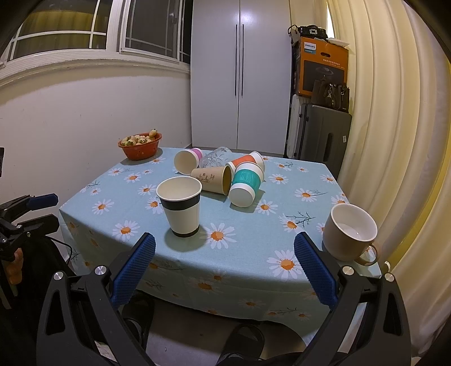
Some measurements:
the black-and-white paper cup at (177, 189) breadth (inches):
2.4
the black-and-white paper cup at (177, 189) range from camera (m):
0.298
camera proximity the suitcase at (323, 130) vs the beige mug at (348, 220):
beige mug
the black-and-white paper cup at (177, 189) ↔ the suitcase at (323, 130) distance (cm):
117.1
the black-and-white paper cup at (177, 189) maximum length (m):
0.105
